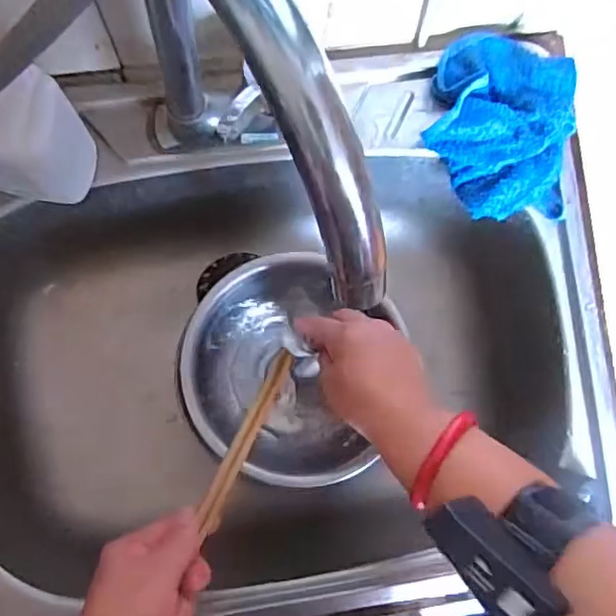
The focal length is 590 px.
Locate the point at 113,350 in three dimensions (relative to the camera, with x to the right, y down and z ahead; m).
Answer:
(-0.191, 0.043, 0.566)

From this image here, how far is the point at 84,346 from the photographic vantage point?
0.551 meters

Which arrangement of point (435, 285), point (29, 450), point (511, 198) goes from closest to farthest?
point (511, 198) < point (29, 450) < point (435, 285)

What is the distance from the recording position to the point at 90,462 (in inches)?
21.57

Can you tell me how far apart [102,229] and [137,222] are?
0.033 meters

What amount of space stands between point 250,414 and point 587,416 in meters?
0.263

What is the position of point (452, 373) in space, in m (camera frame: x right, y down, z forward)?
(0.142, 0.067, 0.585)

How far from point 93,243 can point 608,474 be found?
1.576ft

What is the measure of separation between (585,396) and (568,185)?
0.165 m

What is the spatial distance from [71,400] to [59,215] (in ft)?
0.562

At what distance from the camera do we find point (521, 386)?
1.679 feet

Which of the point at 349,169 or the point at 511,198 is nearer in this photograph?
the point at 349,169

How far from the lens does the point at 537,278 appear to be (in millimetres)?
489

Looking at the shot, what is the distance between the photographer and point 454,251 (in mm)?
561

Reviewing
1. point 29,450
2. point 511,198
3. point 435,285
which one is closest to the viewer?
point 511,198

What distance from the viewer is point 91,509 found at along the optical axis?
54.0 centimetres

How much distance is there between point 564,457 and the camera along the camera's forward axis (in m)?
0.461

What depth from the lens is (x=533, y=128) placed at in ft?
1.490

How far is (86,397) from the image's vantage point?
55.1 centimetres

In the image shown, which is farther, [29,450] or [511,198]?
[29,450]

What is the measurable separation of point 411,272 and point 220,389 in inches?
9.52

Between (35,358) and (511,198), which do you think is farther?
(35,358)

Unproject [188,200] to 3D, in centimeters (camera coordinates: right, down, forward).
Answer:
(-11.8, -10.3, 57.7)
